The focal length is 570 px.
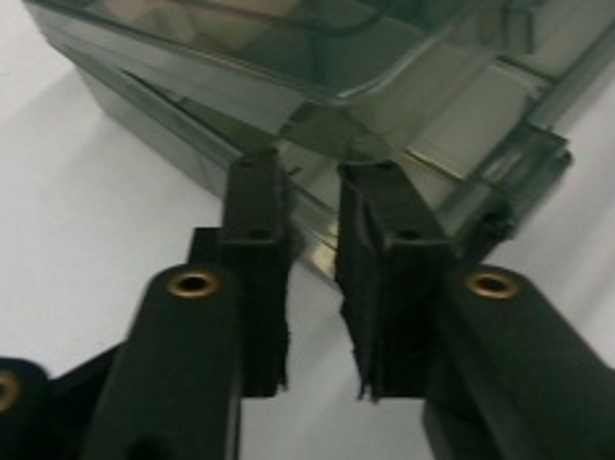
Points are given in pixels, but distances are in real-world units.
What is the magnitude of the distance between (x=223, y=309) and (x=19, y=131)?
160mm

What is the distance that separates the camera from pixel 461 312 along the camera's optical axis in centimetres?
7.2

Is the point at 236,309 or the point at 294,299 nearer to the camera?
the point at 236,309

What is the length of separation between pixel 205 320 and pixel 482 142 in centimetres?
11.9

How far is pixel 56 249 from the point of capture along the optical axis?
164mm

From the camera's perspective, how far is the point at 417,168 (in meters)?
0.16

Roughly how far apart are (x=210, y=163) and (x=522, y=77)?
0.10m

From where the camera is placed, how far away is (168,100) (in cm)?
13.9

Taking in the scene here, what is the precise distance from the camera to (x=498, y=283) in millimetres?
78

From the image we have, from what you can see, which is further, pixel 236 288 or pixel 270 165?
pixel 270 165

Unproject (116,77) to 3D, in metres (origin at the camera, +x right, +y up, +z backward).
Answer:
(-0.053, 0.042, -0.152)

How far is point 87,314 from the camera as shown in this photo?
151 mm

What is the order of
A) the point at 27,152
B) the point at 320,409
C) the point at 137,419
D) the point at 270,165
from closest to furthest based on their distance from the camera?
1. the point at 137,419
2. the point at 270,165
3. the point at 320,409
4. the point at 27,152

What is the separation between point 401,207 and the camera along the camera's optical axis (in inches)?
3.45

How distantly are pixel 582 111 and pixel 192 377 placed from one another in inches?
6.00

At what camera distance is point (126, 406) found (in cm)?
5.6

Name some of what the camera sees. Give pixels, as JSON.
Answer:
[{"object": "box", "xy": [344, 24]}]

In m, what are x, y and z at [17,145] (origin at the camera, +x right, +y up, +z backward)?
(-0.100, 0.029, -0.189)
